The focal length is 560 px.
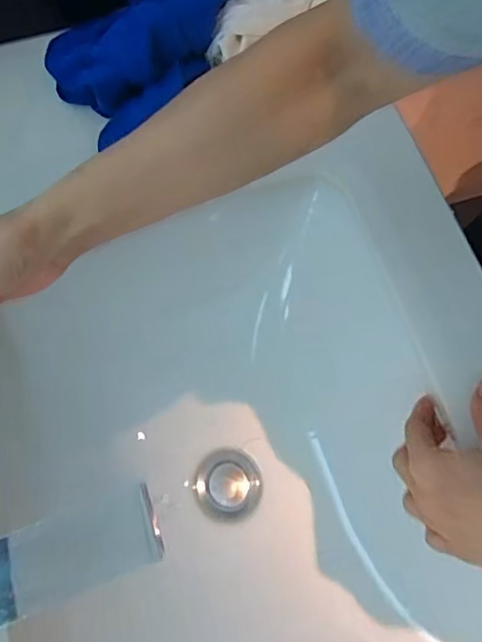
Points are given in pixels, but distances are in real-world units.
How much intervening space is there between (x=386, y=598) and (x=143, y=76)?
491 millimetres

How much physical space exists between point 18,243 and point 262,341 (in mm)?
322

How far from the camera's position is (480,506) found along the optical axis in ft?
1.24

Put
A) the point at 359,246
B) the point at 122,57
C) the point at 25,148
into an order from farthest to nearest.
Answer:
the point at 359,246 > the point at 25,148 > the point at 122,57

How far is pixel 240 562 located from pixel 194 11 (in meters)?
0.50

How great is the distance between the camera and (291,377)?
23.19 inches

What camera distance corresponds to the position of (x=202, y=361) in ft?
1.90

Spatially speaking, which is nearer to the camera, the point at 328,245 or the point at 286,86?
the point at 286,86

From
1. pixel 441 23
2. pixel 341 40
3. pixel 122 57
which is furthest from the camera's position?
pixel 122 57

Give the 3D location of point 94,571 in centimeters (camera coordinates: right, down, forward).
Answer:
(-7.0, 11.3, 28.4)

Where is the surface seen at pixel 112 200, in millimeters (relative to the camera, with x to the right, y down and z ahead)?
(-78, -74, 323)

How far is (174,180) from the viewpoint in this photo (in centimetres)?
32.7

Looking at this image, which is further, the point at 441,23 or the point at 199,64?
the point at 199,64

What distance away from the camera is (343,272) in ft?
1.86

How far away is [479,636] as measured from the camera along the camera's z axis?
0.51 meters

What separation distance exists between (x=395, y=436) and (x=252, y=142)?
1.156 ft

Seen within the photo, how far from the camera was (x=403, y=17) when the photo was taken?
252mm

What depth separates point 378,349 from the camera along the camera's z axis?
0.57m

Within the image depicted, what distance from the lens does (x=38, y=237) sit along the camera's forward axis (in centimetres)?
31.6

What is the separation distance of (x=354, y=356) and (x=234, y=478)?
16.7 cm

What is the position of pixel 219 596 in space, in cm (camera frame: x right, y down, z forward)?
(-2.2, 23.5, 55.0)

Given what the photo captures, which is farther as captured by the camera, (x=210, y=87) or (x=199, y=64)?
(x=199, y=64)

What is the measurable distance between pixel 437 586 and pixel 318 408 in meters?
0.17
